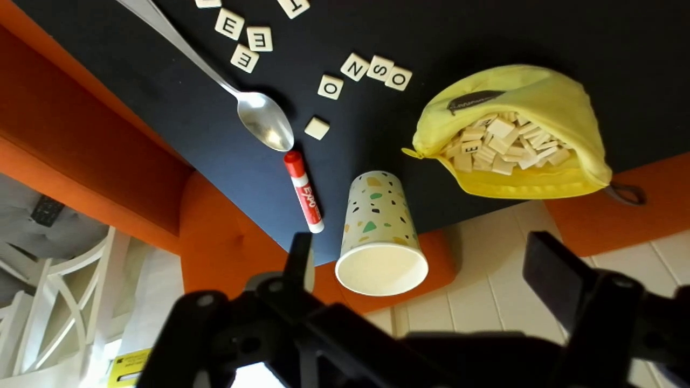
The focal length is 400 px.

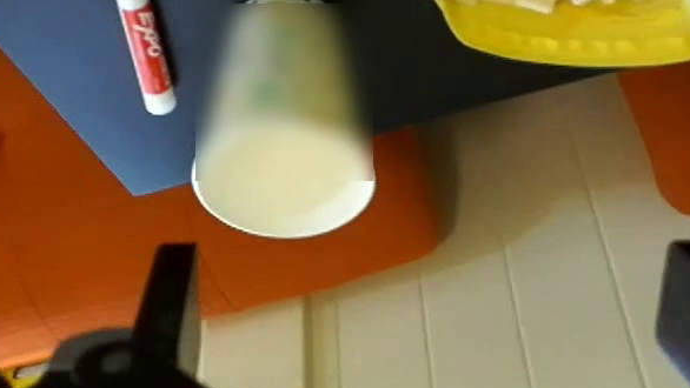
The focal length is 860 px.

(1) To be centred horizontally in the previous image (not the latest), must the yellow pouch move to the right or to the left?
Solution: Left.
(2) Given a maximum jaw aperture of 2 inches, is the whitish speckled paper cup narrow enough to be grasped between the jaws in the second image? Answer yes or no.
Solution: No.
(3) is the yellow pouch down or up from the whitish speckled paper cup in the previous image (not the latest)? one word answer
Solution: Up.
